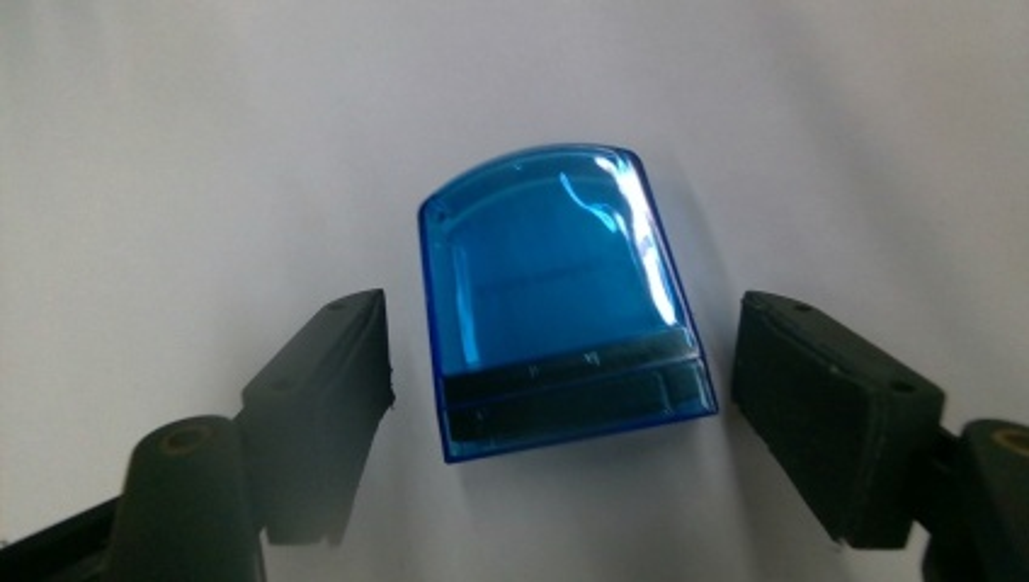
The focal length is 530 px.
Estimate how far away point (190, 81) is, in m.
0.153
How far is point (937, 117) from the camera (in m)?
0.113
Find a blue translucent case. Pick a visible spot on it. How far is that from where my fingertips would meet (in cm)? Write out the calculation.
Where the fingertips would meet: at (555, 321), depth ≈ 11.2 cm
Blue translucent case: at (569, 355), depth ≈ 9.5 cm
Forward = object depth - fingertip depth = 9.5 - 11.2 = -1.7 cm
Right of the fingertips ≈ 0.1 cm
Down from the fingertips ≈ 0.5 cm
Distance = √(forward² + right² + down²) = √((-1.7)² + 0.1² + 0.5²) = 1.8 cm
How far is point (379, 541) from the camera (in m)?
0.117
